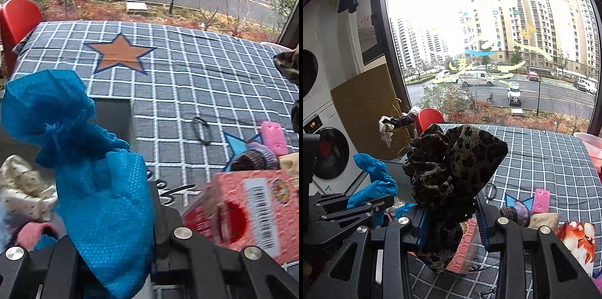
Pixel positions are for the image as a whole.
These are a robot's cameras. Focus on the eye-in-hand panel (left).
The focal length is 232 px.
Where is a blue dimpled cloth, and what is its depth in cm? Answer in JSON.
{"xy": [97, 175], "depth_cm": 9.1}
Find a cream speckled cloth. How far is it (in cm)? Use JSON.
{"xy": [25, 187], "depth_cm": 23.4}
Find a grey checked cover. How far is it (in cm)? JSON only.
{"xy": [213, 70], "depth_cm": 47.2}
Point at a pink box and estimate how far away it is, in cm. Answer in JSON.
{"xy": [255, 206], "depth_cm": 14.0}
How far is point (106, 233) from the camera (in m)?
0.074
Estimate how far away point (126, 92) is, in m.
0.404
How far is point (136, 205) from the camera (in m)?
0.082
